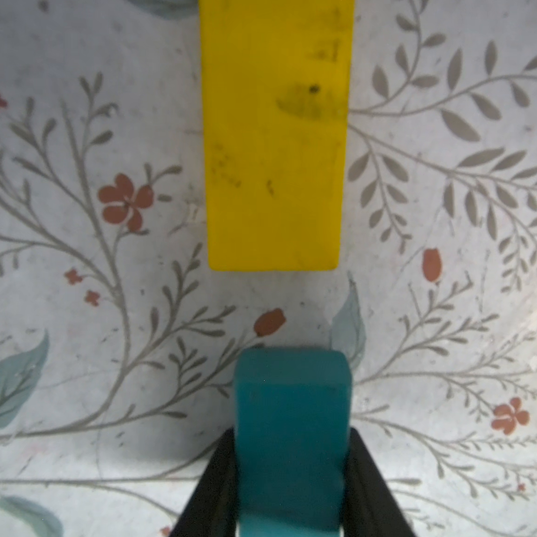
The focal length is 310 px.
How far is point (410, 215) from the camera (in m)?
0.08
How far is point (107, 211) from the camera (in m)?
0.07
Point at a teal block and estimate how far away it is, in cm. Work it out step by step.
Position in the image: (291, 385)
Edge pixels: (235, 447), (348, 447)
Apparent size = 348 − 235 = 113 px
True size ≈ 2.8 cm
Depth = focal length × true size / apparent size = 310 × 2.8 / 113 = 7.7 cm
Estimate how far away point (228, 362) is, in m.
0.09
